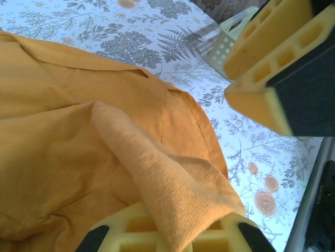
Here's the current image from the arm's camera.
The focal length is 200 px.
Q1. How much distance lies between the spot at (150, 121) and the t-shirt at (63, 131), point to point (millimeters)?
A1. Approx. 118 millimeters.

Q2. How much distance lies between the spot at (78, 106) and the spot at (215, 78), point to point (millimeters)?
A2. Approx. 299 millimeters.

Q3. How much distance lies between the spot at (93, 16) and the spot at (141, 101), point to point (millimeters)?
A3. Approx. 231 millimeters.

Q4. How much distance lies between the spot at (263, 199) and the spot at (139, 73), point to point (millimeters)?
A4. Approx. 281 millimeters.

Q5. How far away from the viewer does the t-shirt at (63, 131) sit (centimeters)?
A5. Approx. 22.5 centimeters.

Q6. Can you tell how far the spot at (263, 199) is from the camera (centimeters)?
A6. Approx. 31.6 centimeters.

